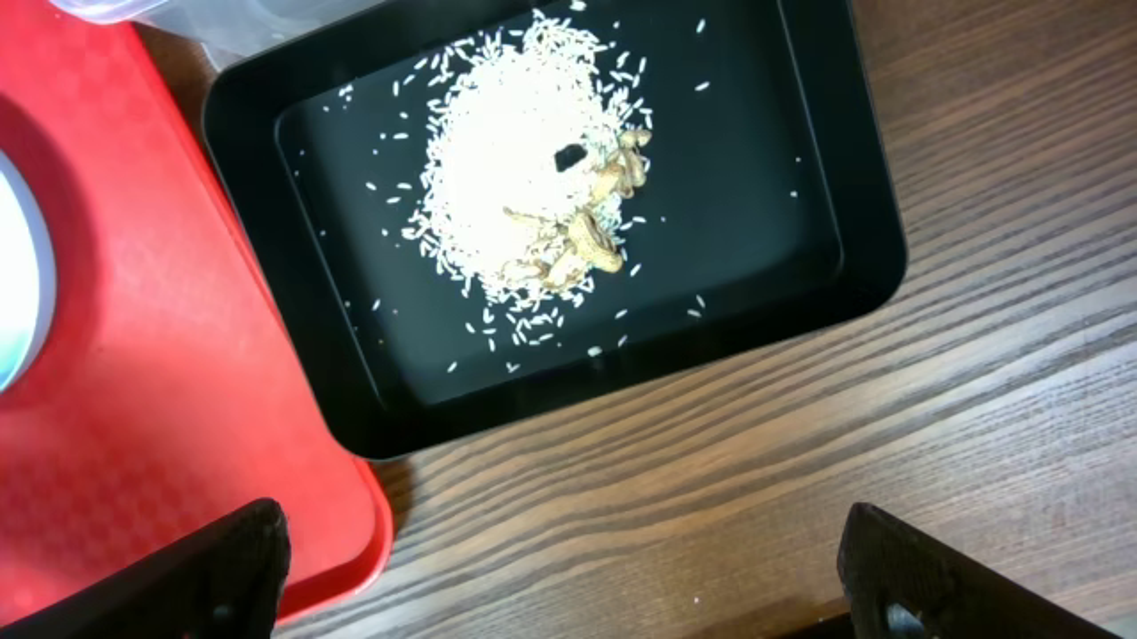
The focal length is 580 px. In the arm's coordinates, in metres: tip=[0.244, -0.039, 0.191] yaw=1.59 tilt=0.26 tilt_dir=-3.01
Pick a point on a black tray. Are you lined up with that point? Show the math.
Black tray: at (791, 260)
Going straight down, the gripper lands at: (577, 322)
Gap right in the picture ≈ 0.104 m
Gap up in the picture ≈ 0.032 m
Picture right, in the arm's axes = (cos(yaw), sin(yaw)) = (cos(1.59), sin(1.59)) = (-0.019, 1.000)
Picture up, in the arm's axes = (-sin(yaw), cos(yaw)) = (-1.000, -0.019)
Move = gap right · picture right + gap up · picture up = 0.104 · (-0.019, 1.000) + 0.032 · (-1.000, -0.019) = (-0.034, 0.103) m
Goal = tip + move = (0.244, -0.039) + (-0.034, 0.103) = (0.210, 0.064) m
Distance to move = √((-0.034)² + 0.103²) = 0.108 m
Lined up (within 0.02 m)? 0.108 ≥ 0.02, so no
